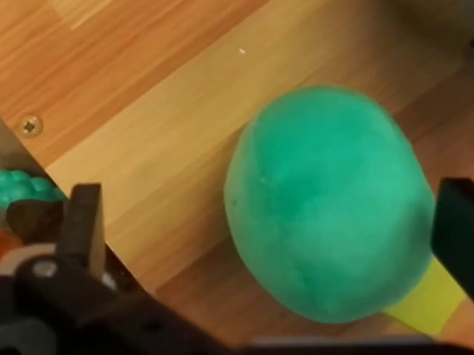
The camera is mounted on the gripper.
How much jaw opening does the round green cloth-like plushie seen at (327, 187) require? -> Maybe 55mm.
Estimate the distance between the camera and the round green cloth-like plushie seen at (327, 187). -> Roughly 159mm from the viewpoint.
